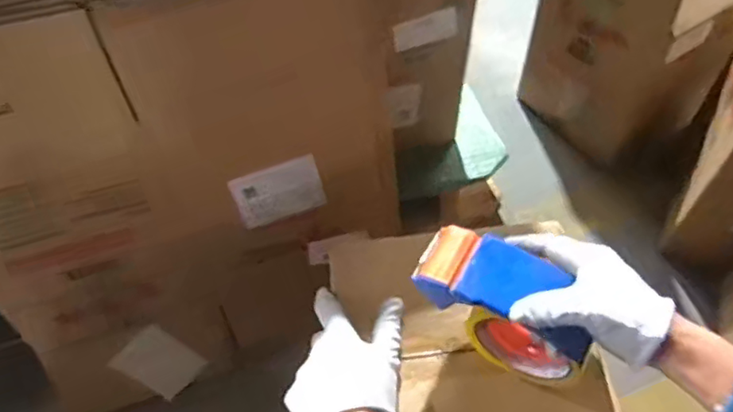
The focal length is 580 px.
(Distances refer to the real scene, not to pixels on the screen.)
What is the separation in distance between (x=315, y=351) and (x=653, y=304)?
278 millimetres

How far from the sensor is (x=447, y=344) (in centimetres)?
52.6

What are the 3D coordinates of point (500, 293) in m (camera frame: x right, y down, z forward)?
(0.101, 0.066, 0.437)

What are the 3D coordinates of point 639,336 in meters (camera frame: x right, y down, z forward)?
(0.190, 0.091, 0.404)

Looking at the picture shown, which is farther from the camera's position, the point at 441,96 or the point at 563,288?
the point at 441,96

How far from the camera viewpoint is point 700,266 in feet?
2.899

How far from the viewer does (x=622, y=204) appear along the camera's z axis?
3.294 ft

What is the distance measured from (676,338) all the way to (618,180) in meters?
0.651

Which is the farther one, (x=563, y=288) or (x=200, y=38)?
(x=200, y=38)

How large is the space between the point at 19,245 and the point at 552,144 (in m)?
0.834

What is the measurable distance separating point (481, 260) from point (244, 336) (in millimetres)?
463

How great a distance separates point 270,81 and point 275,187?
0.514 ft

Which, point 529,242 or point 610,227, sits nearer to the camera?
point 529,242

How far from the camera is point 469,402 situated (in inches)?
19.96

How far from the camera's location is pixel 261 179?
0.664 meters

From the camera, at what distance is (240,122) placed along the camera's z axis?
75.6 centimetres

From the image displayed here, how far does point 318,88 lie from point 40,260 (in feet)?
1.250

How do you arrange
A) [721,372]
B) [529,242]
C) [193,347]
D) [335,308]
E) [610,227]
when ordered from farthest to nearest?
[610,227]
[193,347]
[335,308]
[529,242]
[721,372]

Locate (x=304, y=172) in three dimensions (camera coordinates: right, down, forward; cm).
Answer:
(-7.2, -3.9, 67.8)

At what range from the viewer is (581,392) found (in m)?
0.489

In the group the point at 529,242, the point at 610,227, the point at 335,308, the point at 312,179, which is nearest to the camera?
the point at 529,242

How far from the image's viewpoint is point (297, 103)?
0.757 m

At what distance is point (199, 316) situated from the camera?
0.787 metres
